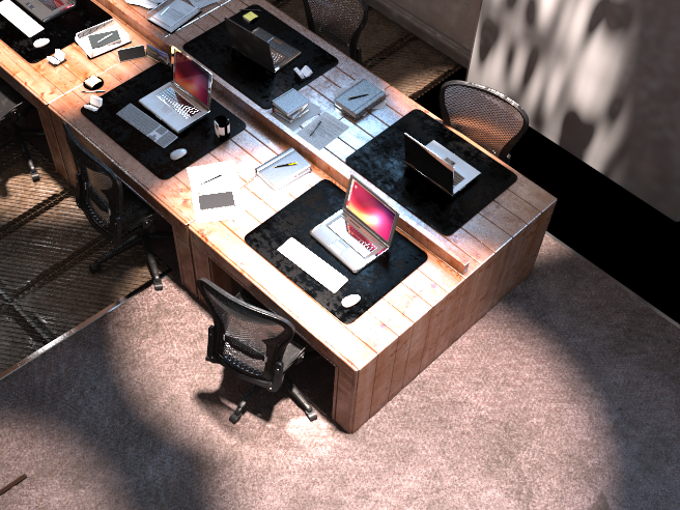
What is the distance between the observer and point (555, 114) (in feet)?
21.6

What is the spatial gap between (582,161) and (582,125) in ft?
1.43

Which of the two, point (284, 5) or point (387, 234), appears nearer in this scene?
point (387, 234)

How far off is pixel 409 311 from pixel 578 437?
4.40ft

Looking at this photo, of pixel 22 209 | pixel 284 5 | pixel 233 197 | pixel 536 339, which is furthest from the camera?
pixel 284 5

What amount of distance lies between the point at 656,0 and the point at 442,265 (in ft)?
6.64

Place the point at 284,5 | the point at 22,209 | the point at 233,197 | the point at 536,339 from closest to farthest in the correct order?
the point at 233,197, the point at 536,339, the point at 22,209, the point at 284,5

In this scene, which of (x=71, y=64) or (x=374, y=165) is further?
(x=71, y=64)

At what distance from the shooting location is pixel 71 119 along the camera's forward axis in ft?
19.1

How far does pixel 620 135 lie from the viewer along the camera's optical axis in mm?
6243

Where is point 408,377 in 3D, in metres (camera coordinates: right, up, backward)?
(0.41, -0.74, -5.49)

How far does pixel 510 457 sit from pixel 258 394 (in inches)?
60.3

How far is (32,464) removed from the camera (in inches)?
203

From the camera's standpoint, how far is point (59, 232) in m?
6.21

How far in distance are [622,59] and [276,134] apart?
2234mm

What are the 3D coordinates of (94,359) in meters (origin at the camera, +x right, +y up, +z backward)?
(-1.50, -0.64, -5.59)

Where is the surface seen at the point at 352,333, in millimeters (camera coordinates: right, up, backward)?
(70, -421, -4916)

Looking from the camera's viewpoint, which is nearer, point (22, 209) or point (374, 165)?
point (374, 165)

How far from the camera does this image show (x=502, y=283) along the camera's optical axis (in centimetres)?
576

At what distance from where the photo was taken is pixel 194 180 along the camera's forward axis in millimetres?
5535

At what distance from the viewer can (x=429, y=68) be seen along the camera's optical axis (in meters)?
7.37

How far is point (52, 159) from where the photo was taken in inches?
260

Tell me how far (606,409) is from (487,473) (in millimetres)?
876
